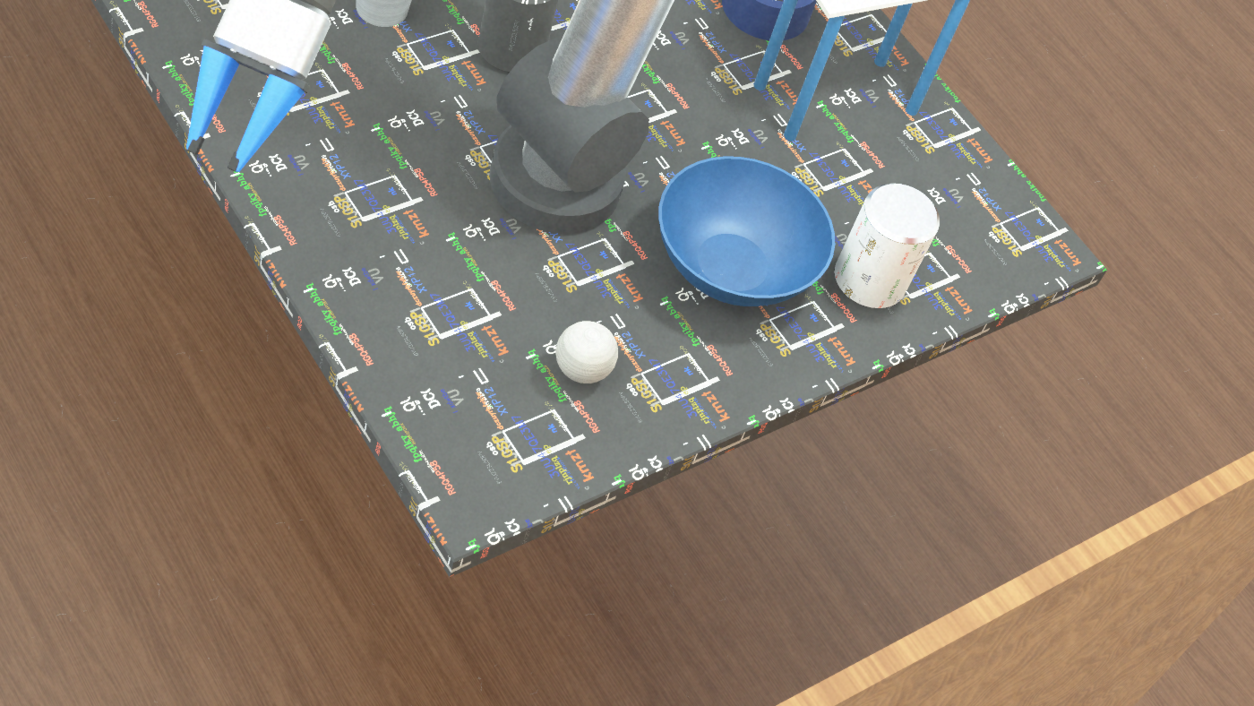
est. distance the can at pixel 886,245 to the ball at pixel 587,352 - 0.31 m
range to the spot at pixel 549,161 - 1.80 m
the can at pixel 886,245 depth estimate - 1.81 m
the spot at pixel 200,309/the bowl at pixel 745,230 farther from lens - the spot at pixel 200,309
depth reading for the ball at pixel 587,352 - 1.73 m
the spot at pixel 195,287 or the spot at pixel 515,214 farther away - the spot at pixel 195,287
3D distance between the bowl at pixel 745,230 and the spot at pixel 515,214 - 0.23 m
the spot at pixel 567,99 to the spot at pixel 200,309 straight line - 0.90 m
